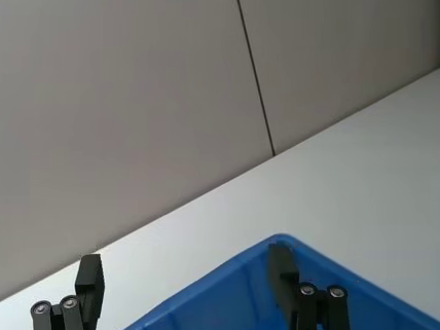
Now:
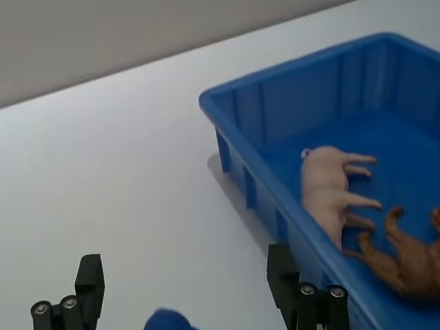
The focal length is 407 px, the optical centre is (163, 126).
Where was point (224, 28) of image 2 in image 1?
[143, 213]
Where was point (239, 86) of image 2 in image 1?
[150, 324]
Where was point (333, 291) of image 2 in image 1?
on the gripper
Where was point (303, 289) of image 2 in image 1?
on the gripper
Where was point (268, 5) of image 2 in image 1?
[180, 184]
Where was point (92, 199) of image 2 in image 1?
out of view
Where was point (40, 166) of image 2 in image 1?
out of view
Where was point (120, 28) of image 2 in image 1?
[38, 235]
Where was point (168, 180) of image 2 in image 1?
out of view
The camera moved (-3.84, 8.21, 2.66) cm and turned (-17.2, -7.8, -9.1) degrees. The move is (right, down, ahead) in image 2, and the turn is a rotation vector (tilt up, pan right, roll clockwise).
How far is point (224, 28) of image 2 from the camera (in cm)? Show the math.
Match in image 1: (143, 213)
Lens distortion: small
Without the rotation = (143, 213) rotated by (17.2, 7.8, 9.1) degrees = (195, 90)
Parallax in y = 90 - 28 = 62 px
Pixels from centre = 90 - 126 = -36 px
Depth = (focal length * move down - pixels from centre * move ahead) / parallax = (407 * 8.21 - (-36) * 2.66) / 62 = (3341.47 - (-95.76)) / 62 = 3437.23 / 62 = 55.4 cm
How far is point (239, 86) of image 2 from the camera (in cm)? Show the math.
Match in image 1: (150, 324)
Lens distortion: small
Without the rotation = (150, 324) rotated by (17.2, 7.8, 9.1) degrees = (185, 189)
Parallax in y = 189 - 86 = 103 px
Pixels from centre = 189 - 126 = 63 px
Depth = (focal length * move down - pixels from centre * move ahead) / parallax = (407 * 8.21 - 63 * 2.66) / 103 = (3341.47 - 167.58) / 103 = 3173.89 / 103 = 30.8 cm
